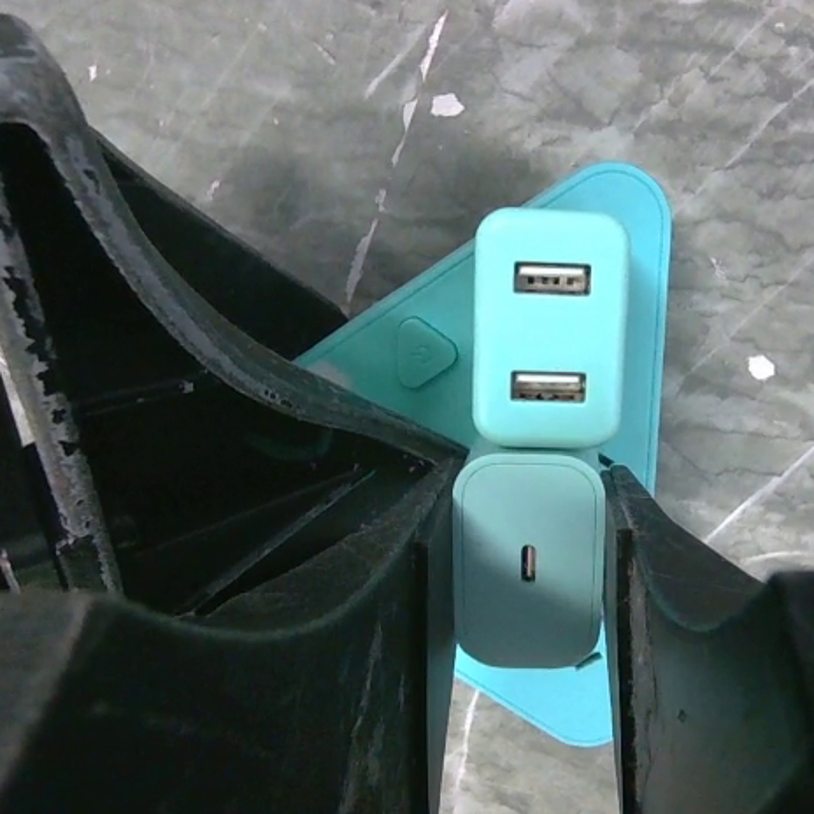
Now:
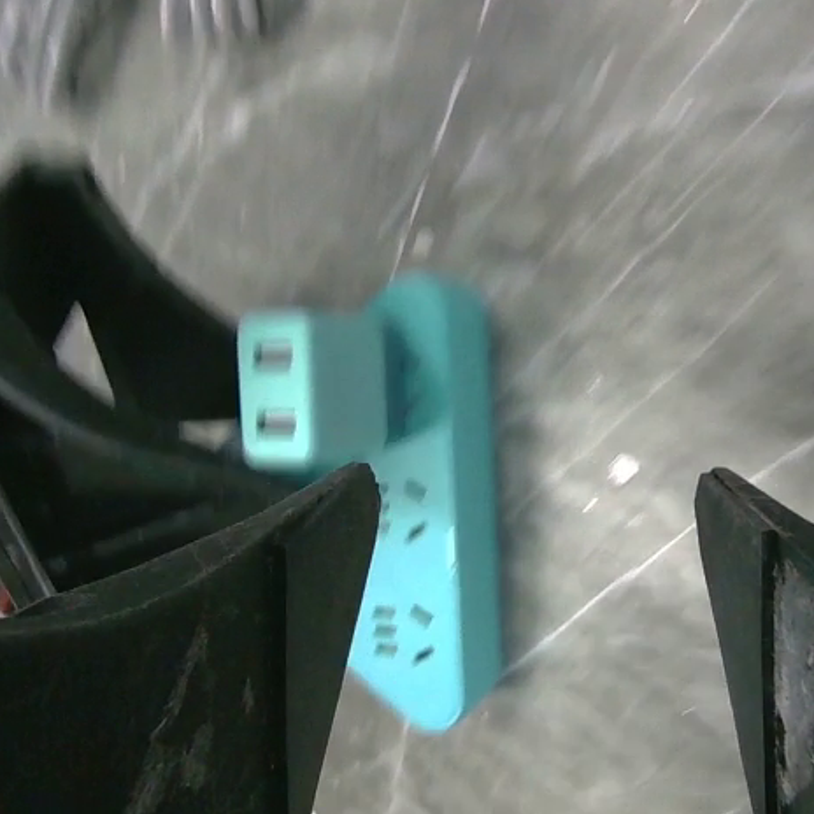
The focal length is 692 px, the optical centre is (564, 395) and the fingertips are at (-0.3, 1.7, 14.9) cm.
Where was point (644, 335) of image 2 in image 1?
[785, 205]
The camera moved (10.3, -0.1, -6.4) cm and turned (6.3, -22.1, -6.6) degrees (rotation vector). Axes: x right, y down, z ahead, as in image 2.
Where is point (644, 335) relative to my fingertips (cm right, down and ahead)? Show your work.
In image 1: (785, 205)
Lens distortion: small
Corrected for the turn = (785, 205) rotated by (-6.3, 22.1, 6.6) degrees = (1152, 300)
Shift in x = 1152 - 644 = 508 px
Pixels from centre = 1152 - 564 = 588 px
Depth = (focal length * move right - pixels from centre * move ahead) / shift = (692 * 10.3 - 588 * (-6.4)) / 508 = (7127.6 - (-3763.2)) / 508 = 10890.8 / 508 = 21.4 cm
Right of the camera = (x - centre x) * depth / focal length = (644 - 564) * 21.4 / 692 = 2.5 cm
Down from the camera = (y - centre y) * depth / focal length = (335 - 395) * 21.4 / 692 = -1.9 cm
From the fingertips = (right, down, depth) - fingertips = (2.5, -1.9, 21.4) - (-0.3, 1.7, 14.9) = (2.8, -3.6, 6.5) cm
If I closed now, would that point be between the fingertips? no
